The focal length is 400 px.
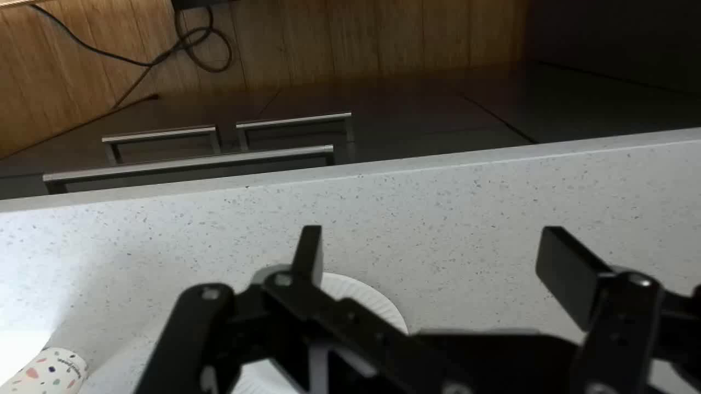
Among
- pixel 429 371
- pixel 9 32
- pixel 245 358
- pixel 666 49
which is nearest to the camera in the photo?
pixel 429 371

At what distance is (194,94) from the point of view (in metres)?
1.217

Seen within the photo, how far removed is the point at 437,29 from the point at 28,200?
1062mm

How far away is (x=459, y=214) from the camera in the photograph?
39.9 cm

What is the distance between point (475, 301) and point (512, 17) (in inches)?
39.39

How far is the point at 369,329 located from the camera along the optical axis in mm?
89

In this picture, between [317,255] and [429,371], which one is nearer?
[429,371]

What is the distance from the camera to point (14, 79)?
1.196m

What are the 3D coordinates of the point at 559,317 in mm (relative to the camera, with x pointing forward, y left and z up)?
(453, -233, -135)

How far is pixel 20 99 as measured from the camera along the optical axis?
3.995 ft

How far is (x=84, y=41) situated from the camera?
1.158m

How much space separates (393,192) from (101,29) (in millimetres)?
1173

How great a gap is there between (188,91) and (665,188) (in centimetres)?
119.2

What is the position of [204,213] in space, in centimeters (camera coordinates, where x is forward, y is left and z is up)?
(39.3, 14.7, -1.5)

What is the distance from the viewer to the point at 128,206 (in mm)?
389

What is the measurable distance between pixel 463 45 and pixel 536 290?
0.926m

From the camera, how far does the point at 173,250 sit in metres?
0.411

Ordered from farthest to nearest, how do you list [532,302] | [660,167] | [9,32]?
[9,32] > [532,302] > [660,167]

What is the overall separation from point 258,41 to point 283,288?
1182mm

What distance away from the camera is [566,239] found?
0.472ft

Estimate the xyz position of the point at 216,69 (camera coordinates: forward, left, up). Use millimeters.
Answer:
(1190, 406, 381)

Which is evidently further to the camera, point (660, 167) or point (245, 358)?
point (660, 167)

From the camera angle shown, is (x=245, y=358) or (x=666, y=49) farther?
(x=666, y=49)
